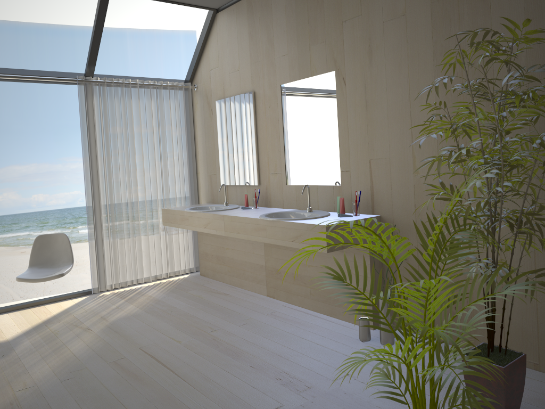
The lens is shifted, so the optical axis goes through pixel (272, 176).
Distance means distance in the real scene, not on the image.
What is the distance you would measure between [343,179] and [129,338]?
1.92 meters

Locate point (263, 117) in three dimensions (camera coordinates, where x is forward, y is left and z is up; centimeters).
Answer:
(427, 8, 53)

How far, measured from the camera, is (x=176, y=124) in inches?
201

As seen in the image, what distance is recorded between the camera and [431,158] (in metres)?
2.09

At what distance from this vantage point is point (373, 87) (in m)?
3.26

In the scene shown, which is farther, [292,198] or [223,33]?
[223,33]

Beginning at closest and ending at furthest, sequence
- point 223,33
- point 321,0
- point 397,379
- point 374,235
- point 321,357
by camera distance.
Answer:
point 374,235
point 397,379
point 321,357
point 321,0
point 223,33

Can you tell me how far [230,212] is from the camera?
4093 mm

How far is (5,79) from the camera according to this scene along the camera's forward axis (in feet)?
13.6

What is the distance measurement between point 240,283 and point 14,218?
11.1 meters

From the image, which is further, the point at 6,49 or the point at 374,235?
the point at 6,49

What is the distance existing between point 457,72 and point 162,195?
3.22m

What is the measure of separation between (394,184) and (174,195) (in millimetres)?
2636

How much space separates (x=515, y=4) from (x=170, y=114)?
3.46 metres

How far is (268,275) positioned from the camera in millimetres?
4139

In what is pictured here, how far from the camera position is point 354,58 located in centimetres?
338

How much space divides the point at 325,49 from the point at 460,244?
7.39 ft

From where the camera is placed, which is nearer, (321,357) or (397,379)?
(397,379)

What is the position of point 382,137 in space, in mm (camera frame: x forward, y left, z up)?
(3222, -755, 267)

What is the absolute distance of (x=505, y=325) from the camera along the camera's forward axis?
104 inches

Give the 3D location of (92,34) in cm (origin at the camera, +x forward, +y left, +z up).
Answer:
(433, 165, 130)

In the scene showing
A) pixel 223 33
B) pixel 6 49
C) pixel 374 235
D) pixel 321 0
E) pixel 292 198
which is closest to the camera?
pixel 374 235

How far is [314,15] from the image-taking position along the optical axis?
12.0 feet
